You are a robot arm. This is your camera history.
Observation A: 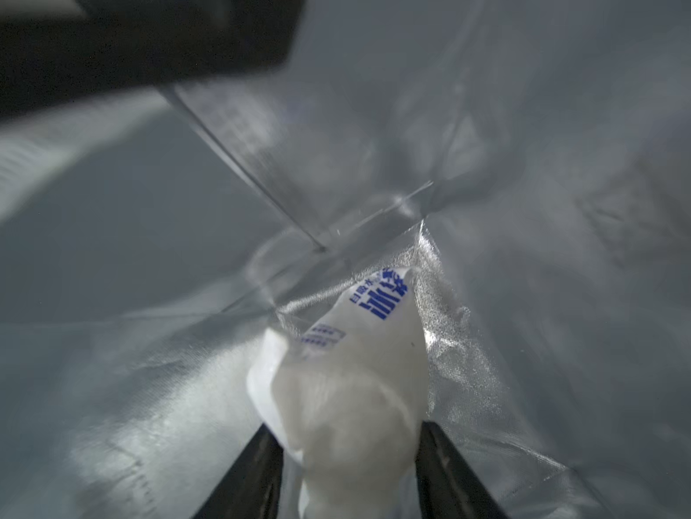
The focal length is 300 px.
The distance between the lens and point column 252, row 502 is 0.07 meters.
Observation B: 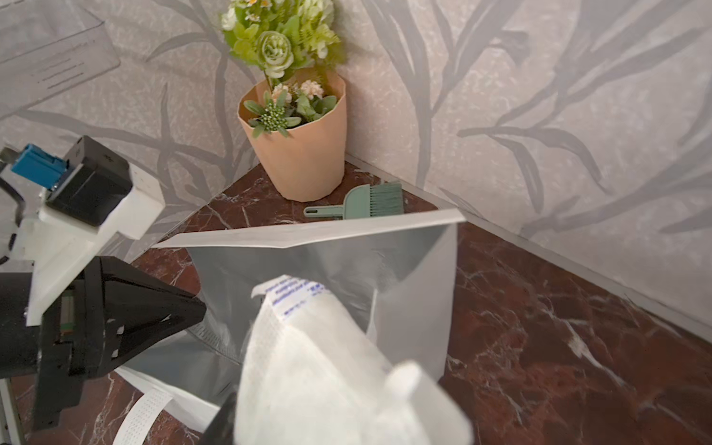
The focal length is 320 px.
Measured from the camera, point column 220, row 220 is 0.65 meters away.
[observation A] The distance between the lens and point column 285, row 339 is 0.08 meters.
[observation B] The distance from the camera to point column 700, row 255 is 0.45 meters.
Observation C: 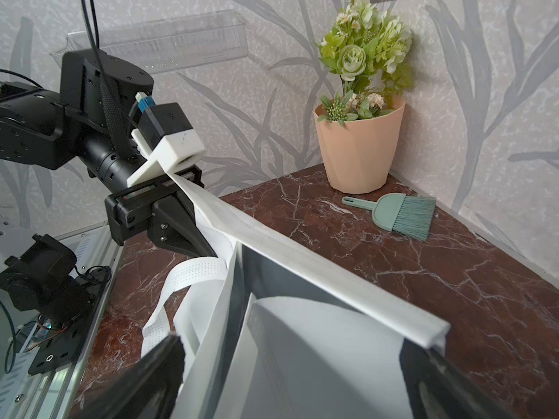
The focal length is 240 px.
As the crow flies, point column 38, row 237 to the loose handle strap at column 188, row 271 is 0.36 meters.
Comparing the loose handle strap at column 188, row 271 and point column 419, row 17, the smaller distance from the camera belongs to the loose handle strap at column 188, row 271.
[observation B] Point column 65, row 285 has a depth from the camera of 0.16 meters.
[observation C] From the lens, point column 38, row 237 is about 0.41 meters away.
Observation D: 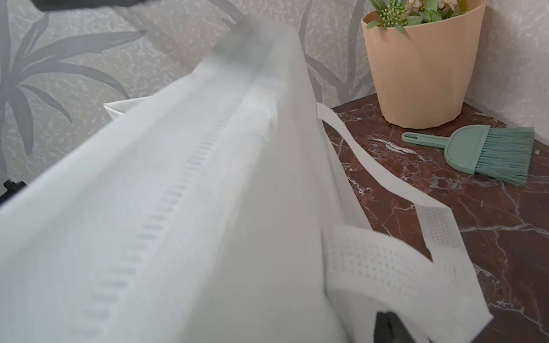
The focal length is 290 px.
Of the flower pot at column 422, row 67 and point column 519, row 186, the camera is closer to point column 519, row 186.
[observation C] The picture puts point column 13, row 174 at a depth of 0.60 meters.
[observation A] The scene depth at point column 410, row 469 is 0.08 meters.
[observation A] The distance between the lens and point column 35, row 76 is 0.04 meters.
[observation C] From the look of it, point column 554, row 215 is 0.34 meters from the camera.
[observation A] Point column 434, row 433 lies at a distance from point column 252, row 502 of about 0.05 meters.
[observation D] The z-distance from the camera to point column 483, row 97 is 0.52 meters.
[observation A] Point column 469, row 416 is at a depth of 0.24 meters.
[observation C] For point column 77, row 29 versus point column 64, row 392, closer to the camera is point column 64, row 392.
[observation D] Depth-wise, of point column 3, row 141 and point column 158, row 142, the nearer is point column 158, row 142.
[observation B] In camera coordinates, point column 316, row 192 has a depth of 0.64 meters.
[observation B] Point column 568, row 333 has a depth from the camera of 0.47 meters.
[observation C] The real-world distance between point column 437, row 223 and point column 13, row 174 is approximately 0.98 meters.
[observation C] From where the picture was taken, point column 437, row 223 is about 0.46 meters away.
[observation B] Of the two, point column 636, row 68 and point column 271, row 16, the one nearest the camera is point column 636, row 68.
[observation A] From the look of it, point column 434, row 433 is 0.08 meters from the camera.
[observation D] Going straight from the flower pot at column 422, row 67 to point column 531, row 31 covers 0.18 meters.
